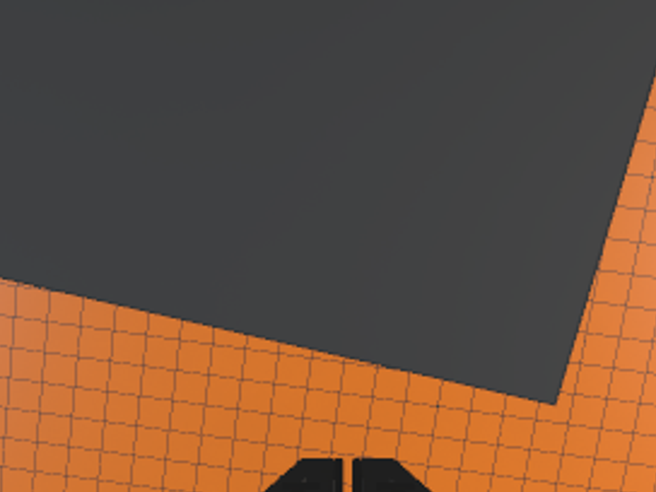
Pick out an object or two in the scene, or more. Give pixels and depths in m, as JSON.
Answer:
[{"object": "box", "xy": [237, 73], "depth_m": 0.229}]

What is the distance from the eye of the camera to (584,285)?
23.9 cm

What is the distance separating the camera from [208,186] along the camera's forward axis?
236 mm

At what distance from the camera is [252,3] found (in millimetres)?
225

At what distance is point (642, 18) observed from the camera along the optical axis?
22.3cm

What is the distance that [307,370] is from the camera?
1.130 feet
